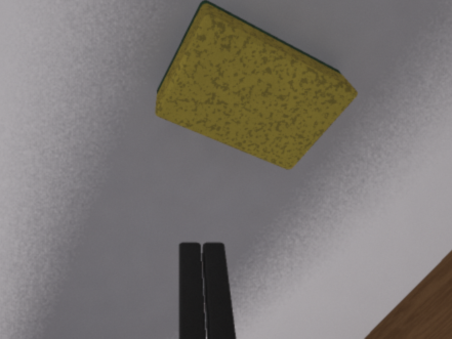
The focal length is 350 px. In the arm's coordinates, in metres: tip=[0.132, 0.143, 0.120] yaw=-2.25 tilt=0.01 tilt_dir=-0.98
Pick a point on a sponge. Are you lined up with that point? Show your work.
Sponge: at (250, 88)
Where the gripper would land: (191, 112)
Offset right in the picture ≈ 0.028 m
Offset up in the picture ≈ 0.032 m
Picture right, in the arm's axes = (cos(yaw), sin(yaw)) = (cos(-2.25), sin(-2.25)) = (-0.628, -0.778)
Picture up, in the arm's axes = (-sin(yaw), cos(yaw)) = (0.778, -0.628)
Move = offset right * picture right + offset up * picture up = 0.028 * (-0.628, -0.778) + 0.032 * (0.778, -0.628) = (0.007, -0.042) m
Goal = tip + move = (0.132, 0.143) + (0.007, -0.042) = (0.139, 0.101) m
Distance to move = sqrt(0.007^2 + (-0.042)^2) = 0.043 m
Lined up (within 0.02 m)? 0.043 >= 0.02, so no
